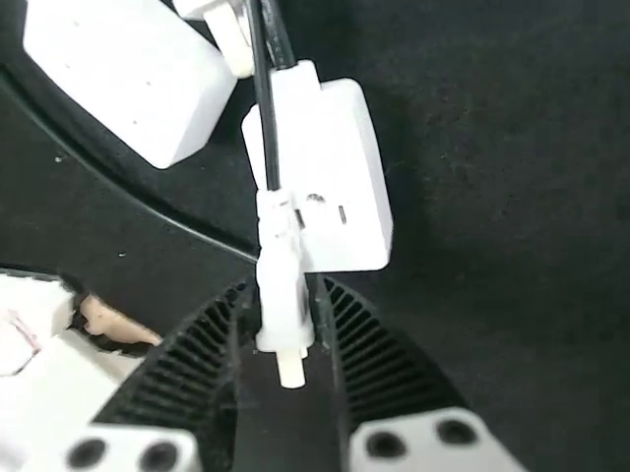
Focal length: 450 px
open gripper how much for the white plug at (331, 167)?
0.027m.
